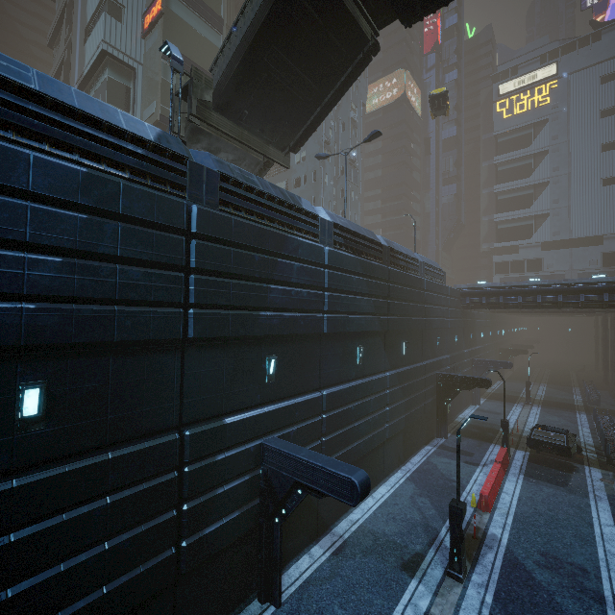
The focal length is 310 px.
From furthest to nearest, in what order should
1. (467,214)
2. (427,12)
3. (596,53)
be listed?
1. (467,214)
2. (596,53)
3. (427,12)

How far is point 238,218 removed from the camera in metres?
9.38

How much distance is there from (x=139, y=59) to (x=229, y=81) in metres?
21.5

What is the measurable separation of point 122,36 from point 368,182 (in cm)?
4680

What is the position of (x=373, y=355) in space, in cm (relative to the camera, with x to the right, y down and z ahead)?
(348, 252, 1627)

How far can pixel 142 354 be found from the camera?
24.1 feet

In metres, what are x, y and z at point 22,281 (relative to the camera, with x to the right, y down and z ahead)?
(-5.15, -0.48, 5.56)

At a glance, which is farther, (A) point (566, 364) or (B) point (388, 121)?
(A) point (566, 364)

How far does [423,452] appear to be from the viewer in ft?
68.5

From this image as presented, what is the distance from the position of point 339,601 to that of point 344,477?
5319 mm

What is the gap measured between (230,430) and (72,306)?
5.19m

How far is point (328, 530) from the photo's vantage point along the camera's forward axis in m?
12.9

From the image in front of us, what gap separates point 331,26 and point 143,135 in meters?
9.03

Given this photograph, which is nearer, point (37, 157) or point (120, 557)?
point (37, 157)

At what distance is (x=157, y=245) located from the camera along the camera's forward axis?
741cm

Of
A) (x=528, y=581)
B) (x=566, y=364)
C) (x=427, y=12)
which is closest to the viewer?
(x=528, y=581)

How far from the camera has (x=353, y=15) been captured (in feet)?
38.4

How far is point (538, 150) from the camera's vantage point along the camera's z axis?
193ft

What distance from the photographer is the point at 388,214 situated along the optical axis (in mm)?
60281

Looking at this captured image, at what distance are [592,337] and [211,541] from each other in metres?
102

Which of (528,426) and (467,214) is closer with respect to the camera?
(528,426)

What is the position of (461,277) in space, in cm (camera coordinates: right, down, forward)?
(3994, -784, 7962)

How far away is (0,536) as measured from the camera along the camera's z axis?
540cm
